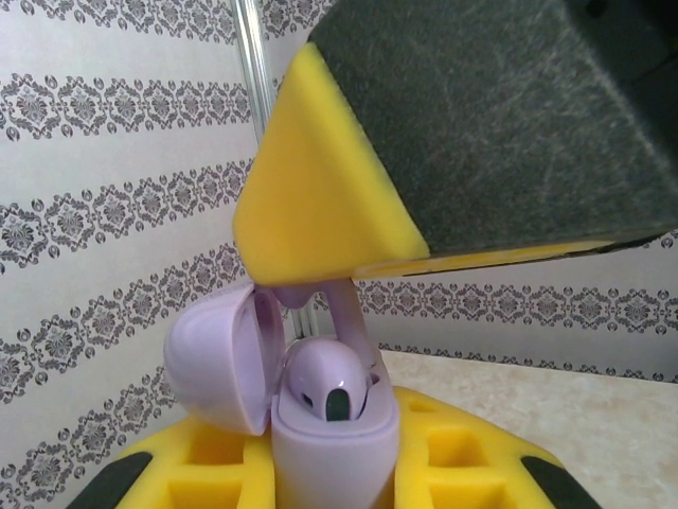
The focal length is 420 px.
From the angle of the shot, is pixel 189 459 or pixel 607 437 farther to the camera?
pixel 607 437

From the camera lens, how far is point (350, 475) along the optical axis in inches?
2.39

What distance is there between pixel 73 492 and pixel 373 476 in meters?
0.604

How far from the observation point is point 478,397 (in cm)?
59.5

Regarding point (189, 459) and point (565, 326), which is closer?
point (189, 459)

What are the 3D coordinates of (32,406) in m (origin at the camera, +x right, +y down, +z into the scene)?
(-0.340, 0.169, 0.468)

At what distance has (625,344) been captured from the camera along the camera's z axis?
2.064 ft

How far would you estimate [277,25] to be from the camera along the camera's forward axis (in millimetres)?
737

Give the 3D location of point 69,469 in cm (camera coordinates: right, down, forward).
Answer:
(-31.9, 25.7, 50.1)

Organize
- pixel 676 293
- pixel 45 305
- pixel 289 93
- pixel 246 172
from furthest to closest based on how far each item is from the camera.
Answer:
pixel 246 172 → pixel 676 293 → pixel 45 305 → pixel 289 93

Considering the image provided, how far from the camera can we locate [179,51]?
2.109 ft

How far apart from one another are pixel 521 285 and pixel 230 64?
630 mm

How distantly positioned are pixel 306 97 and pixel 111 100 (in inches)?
23.53

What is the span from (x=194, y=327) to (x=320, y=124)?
0.037 m

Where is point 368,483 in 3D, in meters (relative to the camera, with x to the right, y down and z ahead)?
(0.005, 0.033, 0.061)

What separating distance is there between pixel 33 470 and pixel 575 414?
0.656 meters

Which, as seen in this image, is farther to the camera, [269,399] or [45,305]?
[45,305]

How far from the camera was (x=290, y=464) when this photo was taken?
0.063 m

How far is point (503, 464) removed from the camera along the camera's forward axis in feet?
0.205

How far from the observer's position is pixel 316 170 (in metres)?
0.062

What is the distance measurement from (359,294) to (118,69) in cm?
55.1

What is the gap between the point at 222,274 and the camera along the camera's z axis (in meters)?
0.726

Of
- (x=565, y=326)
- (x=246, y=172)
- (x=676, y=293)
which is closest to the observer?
(x=676, y=293)
